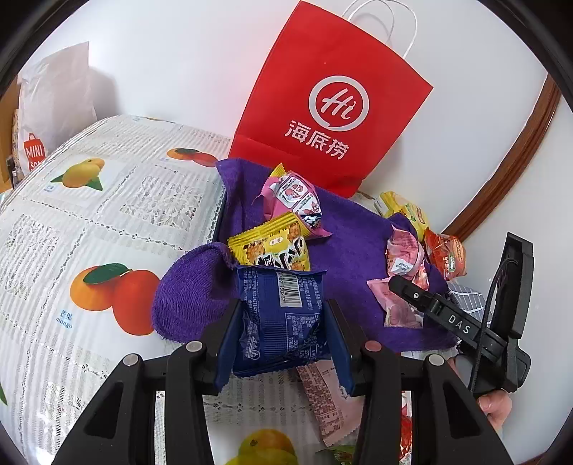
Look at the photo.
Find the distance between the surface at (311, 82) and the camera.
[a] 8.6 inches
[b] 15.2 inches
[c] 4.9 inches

a

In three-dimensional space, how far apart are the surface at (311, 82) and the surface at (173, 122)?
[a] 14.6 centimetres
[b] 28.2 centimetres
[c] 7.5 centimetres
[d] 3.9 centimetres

b

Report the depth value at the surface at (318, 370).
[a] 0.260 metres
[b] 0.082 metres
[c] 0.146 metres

c

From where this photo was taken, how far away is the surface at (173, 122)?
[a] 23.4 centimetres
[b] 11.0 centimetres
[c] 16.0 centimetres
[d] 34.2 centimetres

d

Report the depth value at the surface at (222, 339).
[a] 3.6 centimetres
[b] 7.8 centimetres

b

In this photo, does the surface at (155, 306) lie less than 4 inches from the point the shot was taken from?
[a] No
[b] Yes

a

